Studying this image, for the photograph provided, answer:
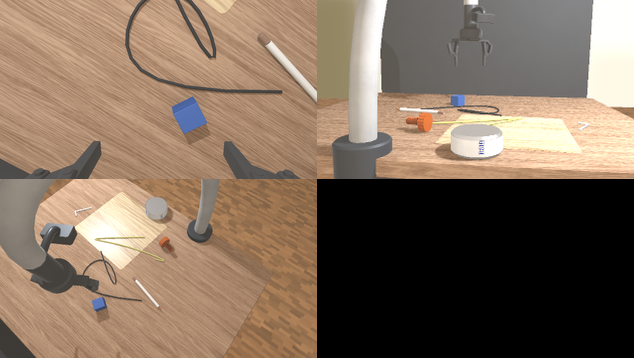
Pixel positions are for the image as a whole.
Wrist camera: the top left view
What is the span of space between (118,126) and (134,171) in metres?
0.075

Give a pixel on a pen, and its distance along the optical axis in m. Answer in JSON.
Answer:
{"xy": [288, 65], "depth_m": 0.229}

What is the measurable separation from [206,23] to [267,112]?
0.148 meters

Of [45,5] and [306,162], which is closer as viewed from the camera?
[45,5]

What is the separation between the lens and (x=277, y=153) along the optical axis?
266mm

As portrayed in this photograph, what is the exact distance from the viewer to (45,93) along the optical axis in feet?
0.821

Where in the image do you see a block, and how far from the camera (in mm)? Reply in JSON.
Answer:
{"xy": [189, 115], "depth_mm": 223}

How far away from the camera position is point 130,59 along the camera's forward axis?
23.5 cm

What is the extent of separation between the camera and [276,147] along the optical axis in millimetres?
264

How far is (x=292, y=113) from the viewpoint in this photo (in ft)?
0.826

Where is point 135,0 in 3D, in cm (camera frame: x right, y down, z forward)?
(-2.8, -10.8, 22.3)

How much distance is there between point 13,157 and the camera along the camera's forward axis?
0.273m

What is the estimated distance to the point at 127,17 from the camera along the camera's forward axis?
22.7 cm

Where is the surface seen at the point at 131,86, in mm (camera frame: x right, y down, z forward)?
(-35, -4, 247)

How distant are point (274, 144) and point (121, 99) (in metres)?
0.226

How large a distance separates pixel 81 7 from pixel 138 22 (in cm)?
7.1

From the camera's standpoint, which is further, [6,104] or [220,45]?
[6,104]

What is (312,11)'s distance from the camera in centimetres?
22.3
